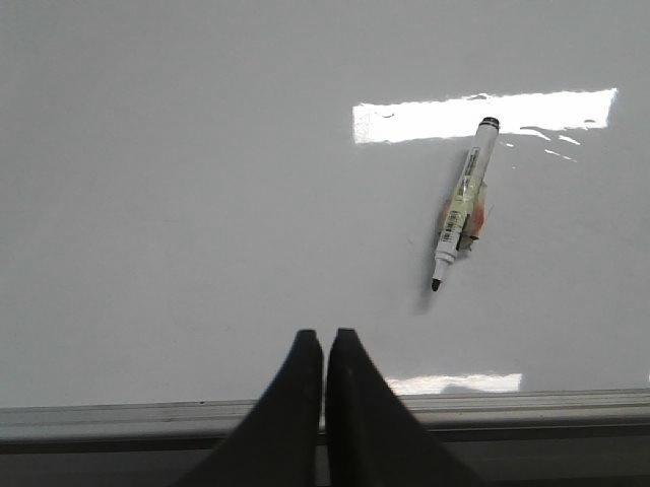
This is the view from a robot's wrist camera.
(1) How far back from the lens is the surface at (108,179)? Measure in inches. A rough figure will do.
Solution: 15
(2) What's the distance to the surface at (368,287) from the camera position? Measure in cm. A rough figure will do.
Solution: 35
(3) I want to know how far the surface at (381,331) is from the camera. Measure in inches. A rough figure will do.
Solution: 13
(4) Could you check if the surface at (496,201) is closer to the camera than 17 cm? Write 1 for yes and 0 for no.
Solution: 0
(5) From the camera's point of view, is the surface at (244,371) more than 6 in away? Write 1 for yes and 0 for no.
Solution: 1
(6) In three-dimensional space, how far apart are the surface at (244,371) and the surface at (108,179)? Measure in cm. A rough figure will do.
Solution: 17
